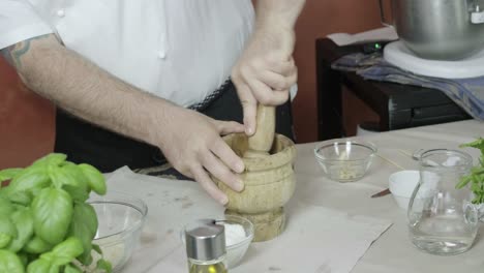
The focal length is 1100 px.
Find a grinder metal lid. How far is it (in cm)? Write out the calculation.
Position in the image: (205, 240)
Opposite edges: (189, 223), (220, 255)
Apparent span = sqrt((220 - 189)^2 + (255 - 223)^2) = 45 px
Actual span: about 6.2 cm
Distance = focal length * actual span / apparent span = 1100 * 6.2 / 45 = 151.6 cm
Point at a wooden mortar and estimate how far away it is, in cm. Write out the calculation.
Position in the image: (263, 177)
Opposite edges: (260, 241), (265, 107)
Apparent span = sqrt((265 - 260)^2 + (241 - 107)^2) = 134 px
Actual span: about 22.3 cm
Distance = focal length * actual span / apparent span = 1100 * 22.3 / 134 = 183.1 cm
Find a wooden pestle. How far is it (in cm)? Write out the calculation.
Position in the image: (262, 132)
Opposite edges: (255, 156), (269, 107)
Apparent span = sqrt((269 - 255)^2 + (156 - 107)^2) = 51 px
Actual span: about 8.8 cm
Distance = focal length * actual span / apparent span = 1100 * 8.8 / 51 = 189.8 cm
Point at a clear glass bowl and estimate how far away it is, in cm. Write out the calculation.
Position in the image: (344, 158)
Opposite edges: (315, 158), (371, 159)
Apparent span = sqrt((371 - 315)^2 + (159 - 158)^2) = 56 px
Actual span: about 10.6 cm
Distance = focal length * actual span / apparent span = 1100 * 10.6 / 56 = 208.2 cm
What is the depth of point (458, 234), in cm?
177.2
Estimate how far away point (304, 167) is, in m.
2.14
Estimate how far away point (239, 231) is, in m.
1.79
